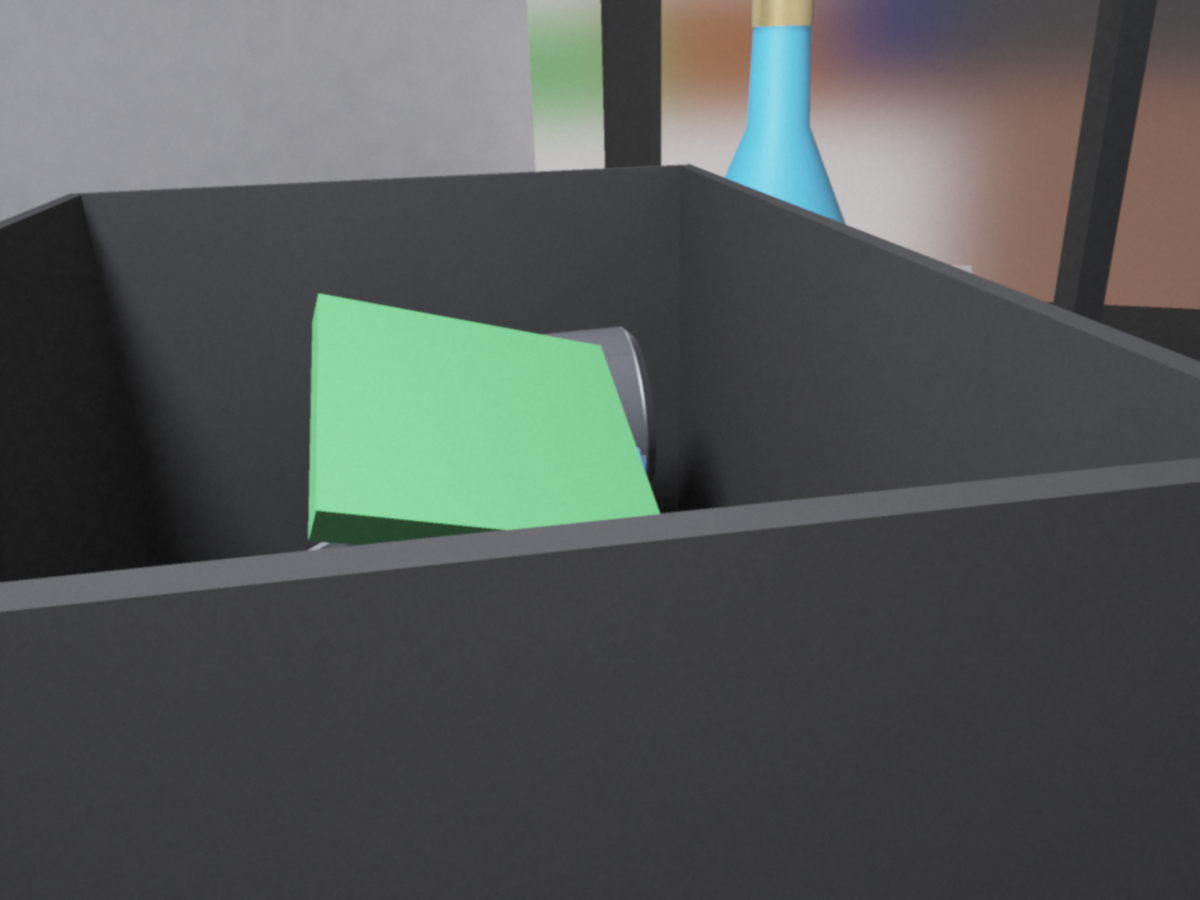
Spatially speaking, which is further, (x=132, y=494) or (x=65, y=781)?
(x=132, y=494)

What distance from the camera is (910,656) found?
13.1 cm

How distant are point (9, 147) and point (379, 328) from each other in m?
2.94

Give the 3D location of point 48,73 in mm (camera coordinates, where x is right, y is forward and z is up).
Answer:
(-1546, 2710, 1055)

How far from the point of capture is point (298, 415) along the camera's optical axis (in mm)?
505

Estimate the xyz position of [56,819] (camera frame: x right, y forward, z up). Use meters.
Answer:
(-0.066, 0.117, -0.045)

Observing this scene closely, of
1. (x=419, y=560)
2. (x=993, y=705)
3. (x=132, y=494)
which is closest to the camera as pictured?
(x=419, y=560)

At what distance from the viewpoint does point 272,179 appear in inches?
138.56

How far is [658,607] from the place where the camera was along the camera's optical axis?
12.1 centimetres

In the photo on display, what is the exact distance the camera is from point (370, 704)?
0.12 m

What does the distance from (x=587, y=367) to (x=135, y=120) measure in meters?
3.19

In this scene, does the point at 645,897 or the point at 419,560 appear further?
the point at 645,897

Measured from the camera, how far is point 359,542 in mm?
223

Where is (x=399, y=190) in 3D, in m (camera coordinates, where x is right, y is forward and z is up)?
(-0.098, 0.472, 0.127)

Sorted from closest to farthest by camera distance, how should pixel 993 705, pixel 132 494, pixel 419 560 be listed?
pixel 419 560
pixel 993 705
pixel 132 494

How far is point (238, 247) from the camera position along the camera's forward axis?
0.47 m

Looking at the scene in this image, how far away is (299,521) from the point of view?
1.728 feet

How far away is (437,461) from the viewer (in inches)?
9.45

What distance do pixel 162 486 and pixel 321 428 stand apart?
1.040ft

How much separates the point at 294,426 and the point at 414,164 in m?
4.01

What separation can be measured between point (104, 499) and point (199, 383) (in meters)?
0.08

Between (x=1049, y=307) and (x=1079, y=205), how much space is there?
1500 mm

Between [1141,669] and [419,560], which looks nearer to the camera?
[419,560]
